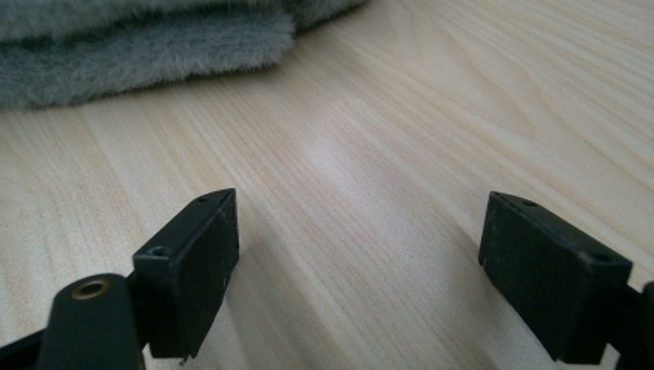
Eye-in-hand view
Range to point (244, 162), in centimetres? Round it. Point (244, 162) lies at roughly 12cm from the camera.
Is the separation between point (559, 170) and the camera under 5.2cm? No
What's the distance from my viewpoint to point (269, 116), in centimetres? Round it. Point (269, 116) sits 13cm from the camera.
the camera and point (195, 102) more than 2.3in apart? Yes
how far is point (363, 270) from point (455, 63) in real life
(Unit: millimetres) The estimated distance from point (363, 270) to point (455, 63) is 102mm.
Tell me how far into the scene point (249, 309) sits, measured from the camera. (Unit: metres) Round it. The range from the camera to point (249, 309) is 0.10m.
